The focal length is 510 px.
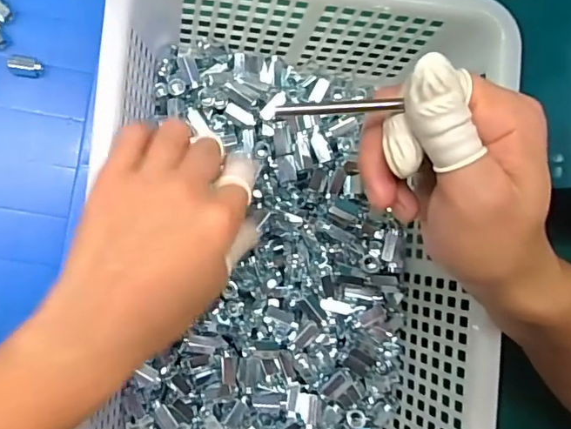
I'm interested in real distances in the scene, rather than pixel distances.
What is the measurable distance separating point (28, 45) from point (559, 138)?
34.2 cm

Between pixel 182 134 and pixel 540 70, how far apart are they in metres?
0.228

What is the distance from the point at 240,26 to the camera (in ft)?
1.046

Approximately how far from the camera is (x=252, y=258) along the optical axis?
1.143ft

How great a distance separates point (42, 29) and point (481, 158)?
28.5cm

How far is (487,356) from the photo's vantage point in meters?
0.312

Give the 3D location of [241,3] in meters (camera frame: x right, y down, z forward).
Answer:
(-0.027, -0.123, 0.296)

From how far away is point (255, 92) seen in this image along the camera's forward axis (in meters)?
0.331

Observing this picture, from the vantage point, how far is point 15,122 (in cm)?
32.4

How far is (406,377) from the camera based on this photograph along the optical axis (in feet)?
1.172

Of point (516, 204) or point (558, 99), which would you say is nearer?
point (516, 204)

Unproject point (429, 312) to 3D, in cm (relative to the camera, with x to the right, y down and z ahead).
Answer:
(8.8, 6.2, 34.3)

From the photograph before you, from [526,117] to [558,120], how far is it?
13.6 cm

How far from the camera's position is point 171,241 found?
0.230m

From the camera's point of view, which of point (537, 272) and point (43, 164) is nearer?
point (537, 272)

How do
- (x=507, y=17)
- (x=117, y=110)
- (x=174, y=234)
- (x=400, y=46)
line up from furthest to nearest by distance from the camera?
1. (x=400, y=46)
2. (x=507, y=17)
3. (x=117, y=110)
4. (x=174, y=234)

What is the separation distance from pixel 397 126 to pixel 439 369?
181mm

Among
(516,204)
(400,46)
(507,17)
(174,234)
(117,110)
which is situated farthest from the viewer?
(400,46)

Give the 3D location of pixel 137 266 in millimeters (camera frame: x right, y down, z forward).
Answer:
(-67, 23, 225)

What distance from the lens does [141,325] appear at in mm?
224

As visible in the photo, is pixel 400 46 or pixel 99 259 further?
pixel 400 46

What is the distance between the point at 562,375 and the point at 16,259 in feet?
1.142

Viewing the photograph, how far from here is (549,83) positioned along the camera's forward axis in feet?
1.100
